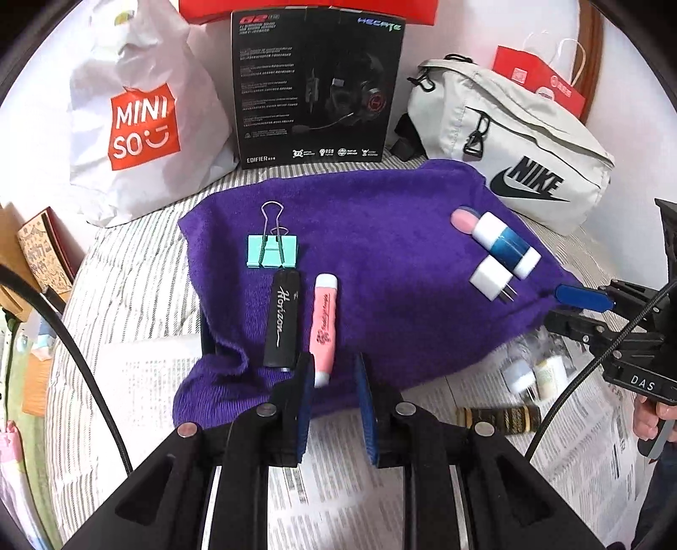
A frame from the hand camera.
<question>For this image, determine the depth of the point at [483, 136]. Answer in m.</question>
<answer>Roughly 0.252 metres.</answer>
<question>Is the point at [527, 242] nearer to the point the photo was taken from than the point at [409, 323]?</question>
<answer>No</answer>
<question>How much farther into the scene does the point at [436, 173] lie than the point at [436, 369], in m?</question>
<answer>0.111 metres behind.</answer>
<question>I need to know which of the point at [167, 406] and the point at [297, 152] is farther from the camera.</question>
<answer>The point at [297, 152] sits farther back.</answer>
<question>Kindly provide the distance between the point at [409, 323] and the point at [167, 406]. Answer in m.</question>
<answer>Estimated: 0.186 metres.</answer>
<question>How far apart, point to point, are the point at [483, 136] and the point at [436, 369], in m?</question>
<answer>Around 0.298 metres, point to point.</answer>
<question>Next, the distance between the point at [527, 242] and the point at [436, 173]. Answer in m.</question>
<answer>I get 0.139 metres.</answer>
